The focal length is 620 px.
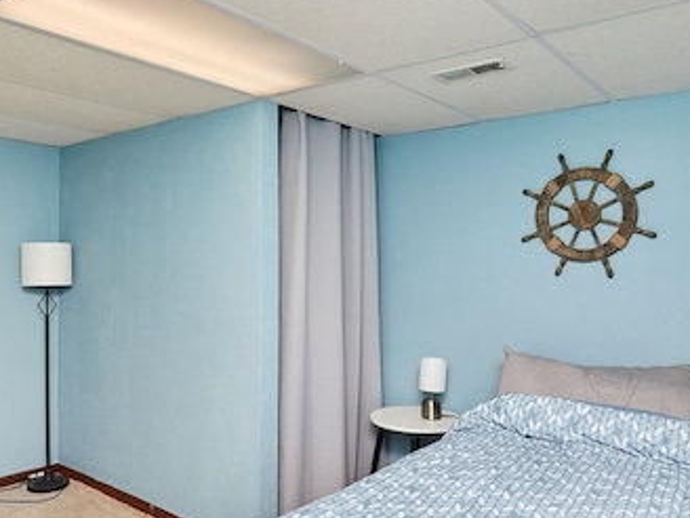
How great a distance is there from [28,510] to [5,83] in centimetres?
237

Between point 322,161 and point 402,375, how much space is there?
53.1 inches

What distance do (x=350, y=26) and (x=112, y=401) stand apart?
269 cm

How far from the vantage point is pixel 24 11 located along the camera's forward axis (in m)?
2.03

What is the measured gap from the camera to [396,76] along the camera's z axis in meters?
2.64

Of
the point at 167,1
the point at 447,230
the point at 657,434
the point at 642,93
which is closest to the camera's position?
the point at 167,1

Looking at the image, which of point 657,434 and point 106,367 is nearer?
point 657,434

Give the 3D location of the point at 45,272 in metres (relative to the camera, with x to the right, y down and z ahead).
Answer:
(-1.87, 0.09, 3.69)

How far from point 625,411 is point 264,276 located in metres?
1.66

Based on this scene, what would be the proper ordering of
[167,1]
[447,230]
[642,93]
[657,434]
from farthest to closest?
[447,230]
[642,93]
[657,434]
[167,1]

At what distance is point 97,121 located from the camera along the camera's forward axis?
3333 mm

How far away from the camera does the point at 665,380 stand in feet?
8.81

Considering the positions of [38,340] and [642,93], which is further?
[38,340]

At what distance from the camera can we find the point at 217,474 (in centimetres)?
309

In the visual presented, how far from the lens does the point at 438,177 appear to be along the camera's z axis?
11.8 ft

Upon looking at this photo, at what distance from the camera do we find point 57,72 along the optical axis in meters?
2.52

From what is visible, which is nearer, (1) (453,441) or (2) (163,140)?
(1) (453,441)

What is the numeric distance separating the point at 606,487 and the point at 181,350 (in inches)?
84.2

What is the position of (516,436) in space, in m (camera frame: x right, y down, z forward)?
(0.71, 0.75, 2.64)

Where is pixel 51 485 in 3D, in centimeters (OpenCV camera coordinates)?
(-186, 143, 371)

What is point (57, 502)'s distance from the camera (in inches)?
138

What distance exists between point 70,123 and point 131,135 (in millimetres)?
352

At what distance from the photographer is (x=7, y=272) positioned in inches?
149
